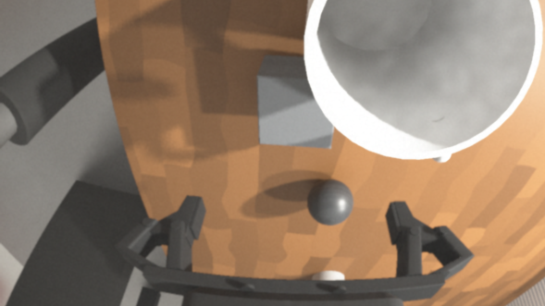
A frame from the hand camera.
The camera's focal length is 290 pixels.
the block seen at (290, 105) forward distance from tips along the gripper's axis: 6.7 centimetres
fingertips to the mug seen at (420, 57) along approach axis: 6.5 centimetres
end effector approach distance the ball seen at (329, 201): 6.9 centimetres
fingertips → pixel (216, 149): 13.9 centimetres
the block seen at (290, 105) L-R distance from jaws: 0.5 centimetres to the left
